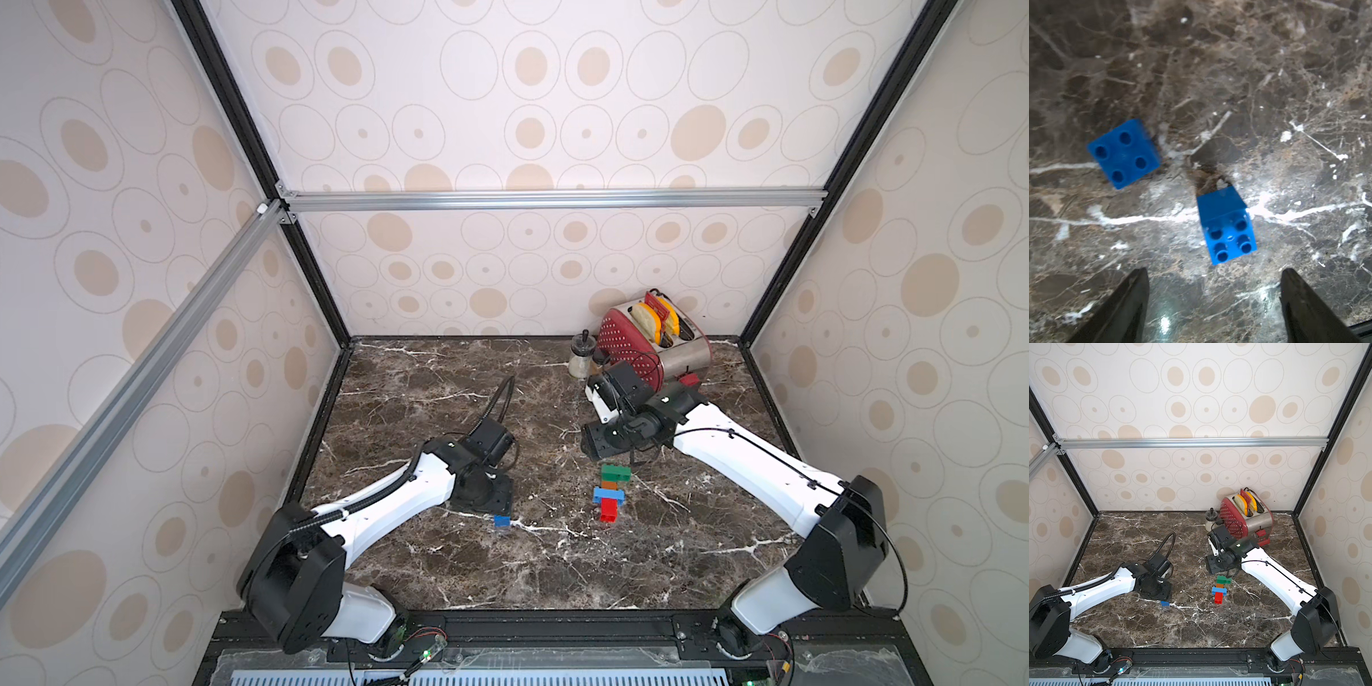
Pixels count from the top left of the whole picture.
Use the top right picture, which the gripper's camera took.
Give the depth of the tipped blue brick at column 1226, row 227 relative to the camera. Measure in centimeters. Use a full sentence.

The tipped blue brick at column 1226, row 227 has a depth from the camera of 12.3cm.

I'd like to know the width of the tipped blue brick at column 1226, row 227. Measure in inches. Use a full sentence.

The span of the tipped blue brick at column 1226, row 227 from edge to edge is 1.2in.

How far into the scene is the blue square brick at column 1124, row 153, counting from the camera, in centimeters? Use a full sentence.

In this image, the depth of the blue square brick at column 1124, row 153 is roughly 12.1cm.

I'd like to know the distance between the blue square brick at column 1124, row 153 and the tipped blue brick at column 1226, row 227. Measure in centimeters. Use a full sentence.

Taking depth into account, the blue square brick at column 1124, row 153 and the tipped blue brick at column 1226, row 227 are 7.6cm apart.

